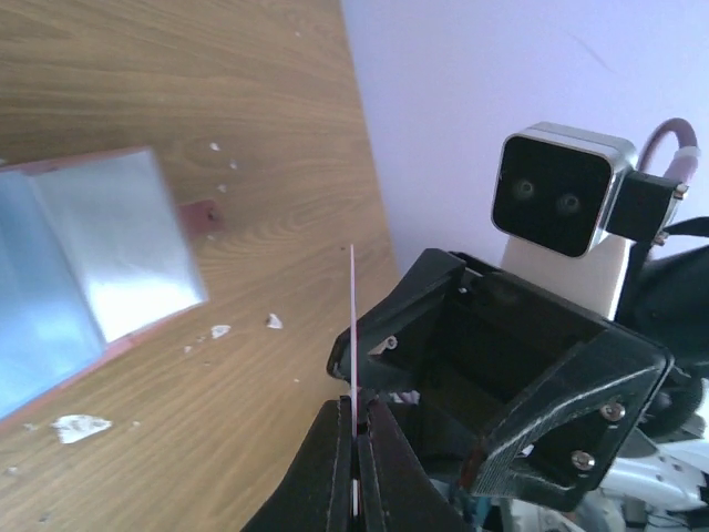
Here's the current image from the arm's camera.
camera depth of the card holder at (167,316)	10 inches.
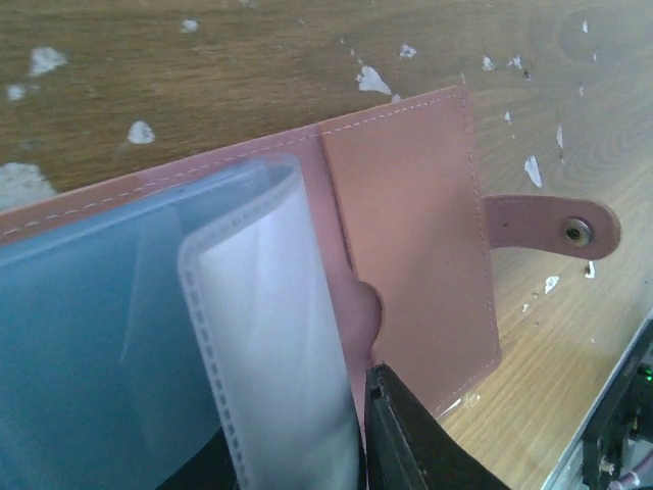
camera depth of the teal-blue credit card at (93,337)	3 inches.
